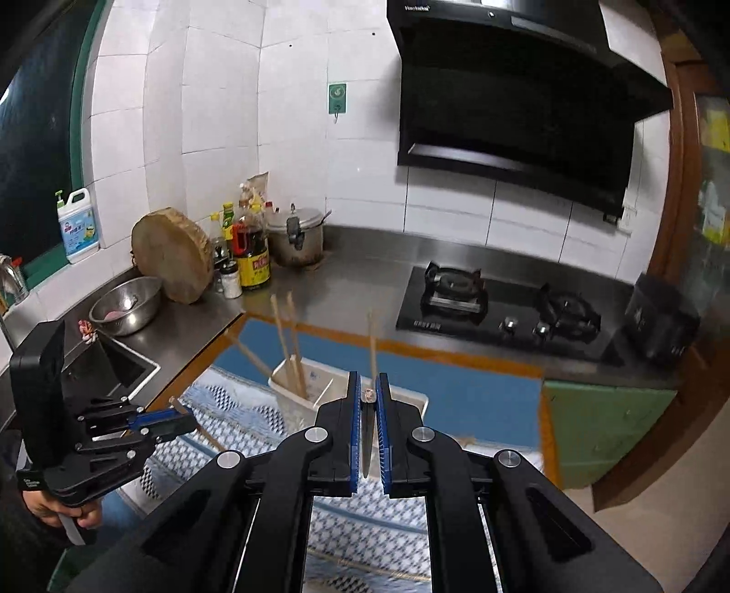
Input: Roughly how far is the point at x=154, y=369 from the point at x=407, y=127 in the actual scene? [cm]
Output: 103.3 cm
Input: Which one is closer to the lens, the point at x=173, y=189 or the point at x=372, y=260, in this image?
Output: It's the point at x=173, y=189.
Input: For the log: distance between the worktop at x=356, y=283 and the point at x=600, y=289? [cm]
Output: Best guess: 102.9 cm.
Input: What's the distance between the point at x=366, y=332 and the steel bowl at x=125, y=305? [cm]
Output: roughly 82.3 cm
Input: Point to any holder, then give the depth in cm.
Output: x=297, y=410, 33.0 cm
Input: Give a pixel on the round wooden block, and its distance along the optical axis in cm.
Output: x=173, y=255, 69.5 cm
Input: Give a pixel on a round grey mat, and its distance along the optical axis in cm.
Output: I don't see the round grey mat anywhere in the frame.
